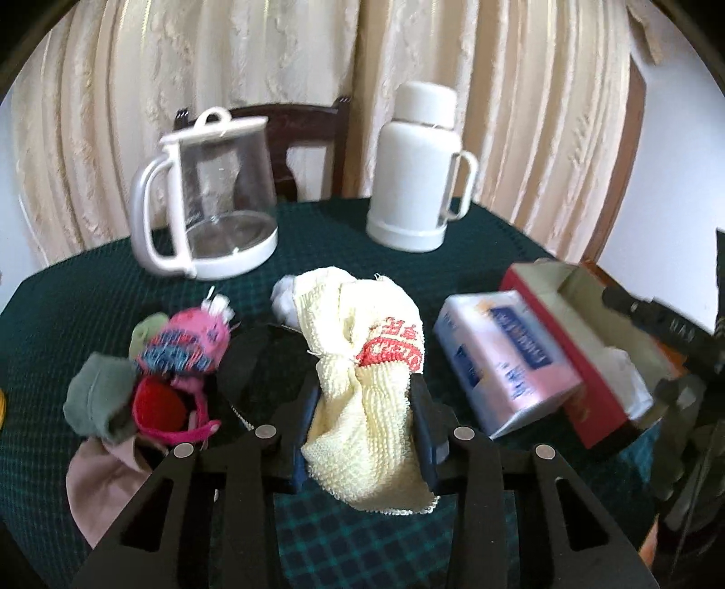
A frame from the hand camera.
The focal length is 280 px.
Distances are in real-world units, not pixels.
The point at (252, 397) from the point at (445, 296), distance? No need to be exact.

approx 0.24 metres

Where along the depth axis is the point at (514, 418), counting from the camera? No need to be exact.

The camera is 0.16 metres from the point at (514, 418).

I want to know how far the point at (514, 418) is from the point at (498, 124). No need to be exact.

I get 0.81 metres.

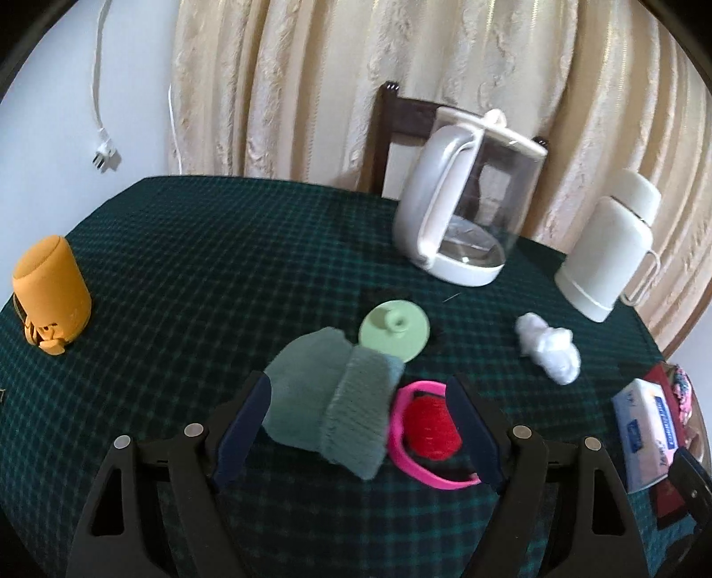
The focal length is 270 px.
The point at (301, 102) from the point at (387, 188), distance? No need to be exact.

approx 0.28 metres

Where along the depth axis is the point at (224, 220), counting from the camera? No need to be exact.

The camera is 0.31 metres from the point at (224, 220).

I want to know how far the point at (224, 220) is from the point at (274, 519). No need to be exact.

I get 0.32 metres.

